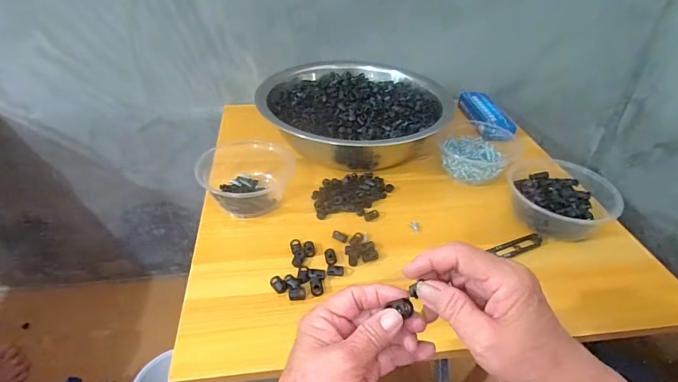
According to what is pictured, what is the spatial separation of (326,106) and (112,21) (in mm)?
425

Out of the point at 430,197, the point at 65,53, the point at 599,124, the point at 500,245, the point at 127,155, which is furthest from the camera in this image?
the point at 599,124

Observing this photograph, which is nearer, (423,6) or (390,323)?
(390,323)

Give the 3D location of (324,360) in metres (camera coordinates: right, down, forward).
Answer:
(-0.010, 0.108, 0.252)

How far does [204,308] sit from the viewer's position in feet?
1.413

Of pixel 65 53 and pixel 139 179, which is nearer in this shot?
pixel 65 53

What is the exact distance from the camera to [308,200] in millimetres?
587

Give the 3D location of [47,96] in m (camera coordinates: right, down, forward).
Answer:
(-0.591, -0.192, 0.803)

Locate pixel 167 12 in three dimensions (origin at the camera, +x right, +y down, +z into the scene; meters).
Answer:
(-0.317, -0.330, 0.734)

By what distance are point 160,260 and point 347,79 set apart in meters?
0.701

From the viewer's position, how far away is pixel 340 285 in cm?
46.9

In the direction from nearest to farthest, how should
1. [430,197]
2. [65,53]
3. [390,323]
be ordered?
[390,323] < [430,197] < [65,53]

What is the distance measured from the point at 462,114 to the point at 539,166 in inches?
7.53

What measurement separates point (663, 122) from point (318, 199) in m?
0.818

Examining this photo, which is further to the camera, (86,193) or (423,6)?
(86,193)

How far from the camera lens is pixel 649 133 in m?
0.907

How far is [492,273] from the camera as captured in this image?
0.806 ft

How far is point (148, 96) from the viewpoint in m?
0.821

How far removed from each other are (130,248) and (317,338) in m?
0.966

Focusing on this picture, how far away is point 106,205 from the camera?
96.6 cm

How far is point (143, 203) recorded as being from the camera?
3.142 feet

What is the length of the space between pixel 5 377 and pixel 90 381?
0.177m

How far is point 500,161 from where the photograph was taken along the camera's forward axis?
64.9cm
